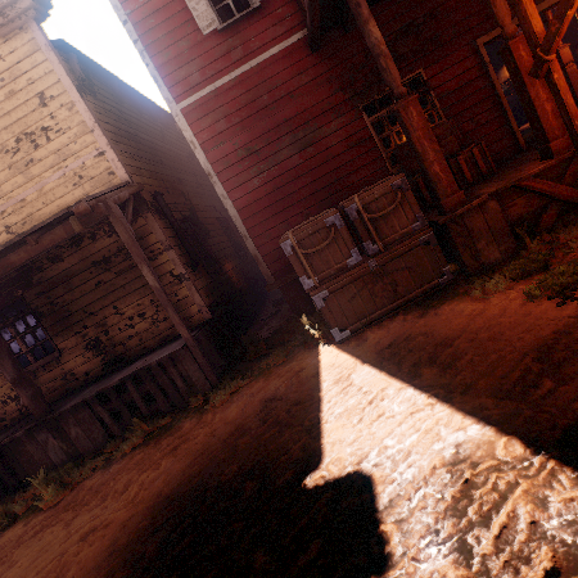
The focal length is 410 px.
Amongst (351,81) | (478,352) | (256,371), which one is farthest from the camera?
(351,81)

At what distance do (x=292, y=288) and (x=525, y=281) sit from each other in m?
5.09

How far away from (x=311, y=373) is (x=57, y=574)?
11.2 feet

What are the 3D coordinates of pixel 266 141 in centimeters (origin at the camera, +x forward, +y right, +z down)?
(839, -43, -297)

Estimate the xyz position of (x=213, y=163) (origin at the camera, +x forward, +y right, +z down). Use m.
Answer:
(8.55, -1.51, -2.56)

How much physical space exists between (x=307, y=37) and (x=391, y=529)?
8.42m

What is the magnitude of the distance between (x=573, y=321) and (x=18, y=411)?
35.9 ft

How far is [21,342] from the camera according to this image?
9.46 m

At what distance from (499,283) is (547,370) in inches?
84.0

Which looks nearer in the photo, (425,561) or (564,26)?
(425,561)

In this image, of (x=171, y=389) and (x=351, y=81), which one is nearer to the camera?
(x=171, y=389)

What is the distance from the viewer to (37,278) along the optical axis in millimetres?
9126

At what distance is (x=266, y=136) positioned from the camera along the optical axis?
838cm

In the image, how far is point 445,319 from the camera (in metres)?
4.97

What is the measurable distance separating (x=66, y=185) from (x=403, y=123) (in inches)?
271

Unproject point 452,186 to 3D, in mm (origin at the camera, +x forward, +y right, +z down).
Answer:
(5646, 2315, -1434)

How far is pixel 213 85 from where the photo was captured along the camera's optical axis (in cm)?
827

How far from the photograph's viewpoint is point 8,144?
8.67 meters

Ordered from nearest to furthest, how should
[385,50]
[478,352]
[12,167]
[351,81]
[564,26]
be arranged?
[478,352]
[564,26]
[385,50]
[351,81]
[12,167]

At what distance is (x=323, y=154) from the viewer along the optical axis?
8364 millimetres

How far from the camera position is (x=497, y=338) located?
386 cm

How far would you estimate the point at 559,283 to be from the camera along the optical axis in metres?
3.98

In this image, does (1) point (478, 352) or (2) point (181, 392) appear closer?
(1) point (478, 352)
